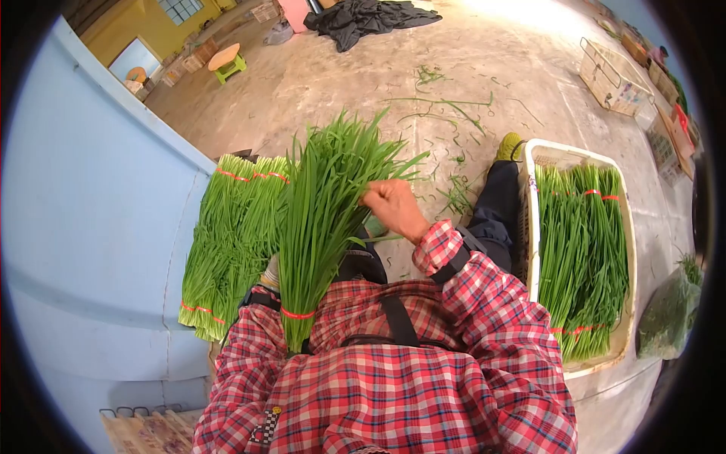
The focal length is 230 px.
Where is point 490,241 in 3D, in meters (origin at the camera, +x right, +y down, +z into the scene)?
(0.350, 0.072, 0.534)

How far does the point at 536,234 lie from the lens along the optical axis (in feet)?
1.427

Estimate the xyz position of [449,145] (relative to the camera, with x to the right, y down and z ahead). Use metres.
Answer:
(0.422, -0.312, 0.971)

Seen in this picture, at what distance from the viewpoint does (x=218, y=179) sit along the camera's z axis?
36.21 inches

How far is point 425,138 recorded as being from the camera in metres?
1.024

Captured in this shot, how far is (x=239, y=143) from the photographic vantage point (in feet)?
4.516

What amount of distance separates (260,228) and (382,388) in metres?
0.756

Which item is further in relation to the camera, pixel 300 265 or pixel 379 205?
pixel 300 265

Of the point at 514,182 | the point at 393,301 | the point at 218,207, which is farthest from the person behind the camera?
the point at 218,207

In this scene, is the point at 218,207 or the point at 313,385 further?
the point at 218,207

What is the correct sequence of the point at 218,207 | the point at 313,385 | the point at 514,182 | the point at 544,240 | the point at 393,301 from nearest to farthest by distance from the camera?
1. the point at 313,385
2. the point at 393,301
3. the point at 544,240
4. the point at 514,182
5. the point at 218,207

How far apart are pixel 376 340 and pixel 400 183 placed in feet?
0.766

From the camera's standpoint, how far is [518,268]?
517 millimetres

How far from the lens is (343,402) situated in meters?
0.168

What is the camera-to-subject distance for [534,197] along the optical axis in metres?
0.464

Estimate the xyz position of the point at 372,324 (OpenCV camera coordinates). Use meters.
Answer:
(0.023, 0.164, 0.316)

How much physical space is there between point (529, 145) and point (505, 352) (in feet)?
1.847

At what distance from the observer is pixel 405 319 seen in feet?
1.015

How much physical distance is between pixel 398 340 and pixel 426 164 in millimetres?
808

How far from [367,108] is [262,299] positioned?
43.95 inches

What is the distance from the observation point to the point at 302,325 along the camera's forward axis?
396mm

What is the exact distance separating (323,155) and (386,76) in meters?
1.188

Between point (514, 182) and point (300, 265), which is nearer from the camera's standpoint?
point (300, 265)
